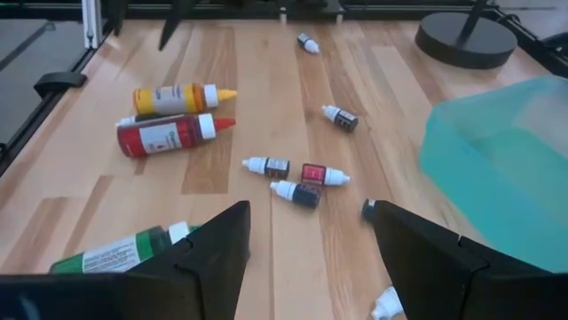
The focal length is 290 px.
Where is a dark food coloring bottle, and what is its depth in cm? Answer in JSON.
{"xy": [342, 118], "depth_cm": 34.4}
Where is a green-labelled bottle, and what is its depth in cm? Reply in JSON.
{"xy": [121, 254], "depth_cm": 20.8}
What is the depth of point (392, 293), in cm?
21.4
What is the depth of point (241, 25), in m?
0.536
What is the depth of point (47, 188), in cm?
28.4
